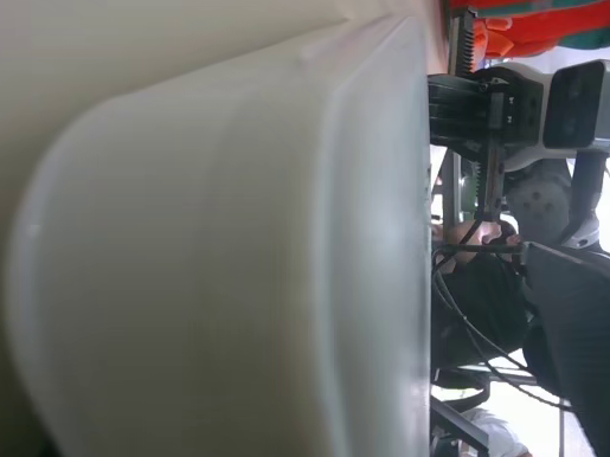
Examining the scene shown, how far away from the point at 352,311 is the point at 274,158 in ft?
0.079

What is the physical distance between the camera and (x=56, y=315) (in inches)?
2.22

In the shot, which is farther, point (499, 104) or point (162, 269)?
point (499, 104)

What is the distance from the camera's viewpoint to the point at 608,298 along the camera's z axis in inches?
2.73

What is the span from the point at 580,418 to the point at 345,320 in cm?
5.1

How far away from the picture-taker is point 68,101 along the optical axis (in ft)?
0.253

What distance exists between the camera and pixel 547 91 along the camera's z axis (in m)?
0.251

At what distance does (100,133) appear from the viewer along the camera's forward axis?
2.53 inches

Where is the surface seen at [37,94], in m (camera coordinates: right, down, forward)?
(-0.041, -0.021, 0.073)

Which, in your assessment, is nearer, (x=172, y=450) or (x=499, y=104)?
(x=172, y=450)

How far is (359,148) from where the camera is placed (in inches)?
2.69

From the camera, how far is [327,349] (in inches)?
2.09

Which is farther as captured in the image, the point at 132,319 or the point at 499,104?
the point at 499,104

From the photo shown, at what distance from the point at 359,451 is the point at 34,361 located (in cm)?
4.6

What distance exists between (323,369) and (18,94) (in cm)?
5.9

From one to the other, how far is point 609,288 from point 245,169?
0.191 ft

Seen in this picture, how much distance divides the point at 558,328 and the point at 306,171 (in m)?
0.063

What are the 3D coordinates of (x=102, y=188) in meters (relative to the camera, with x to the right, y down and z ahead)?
(-0.025, -0.005, 0.058)

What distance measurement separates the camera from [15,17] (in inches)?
2.75

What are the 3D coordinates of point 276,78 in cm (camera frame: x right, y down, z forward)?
(-0.4, -2.2, 7.0)

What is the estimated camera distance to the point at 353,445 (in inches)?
2.55
